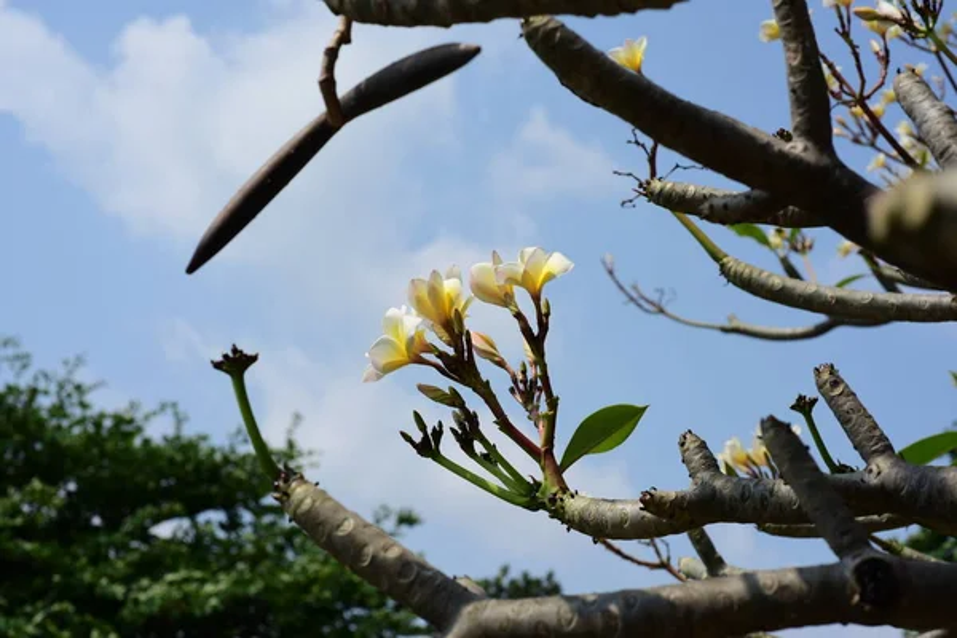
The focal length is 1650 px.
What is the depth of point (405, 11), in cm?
76.0
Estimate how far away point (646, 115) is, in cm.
79.7
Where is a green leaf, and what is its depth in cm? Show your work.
Pixel: (602, 431)
Opposite edges: (560, 463), (646, 405)
Apparent size = sqrt((646 - 560)^2 + (463 - 405)^2) = 104 px
Physical size: about 6.9 cm
Depth = focal length * physical size / apparent size = 1650 * 6.9 / 104 = 109.5 cm
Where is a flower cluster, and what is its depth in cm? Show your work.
Pixel: (453, 307)
Opposite edges: (362, 377), (562, 254)
Apparent size = sqrt((562 - 362)^2 + (377 - 254)^2) = 235 px
Physical size: about 16.0 cm
Depth = focal length * physical size / apparent size = 1650 * 16.0 / 235 = 112.3 cm
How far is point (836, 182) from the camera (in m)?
0.808
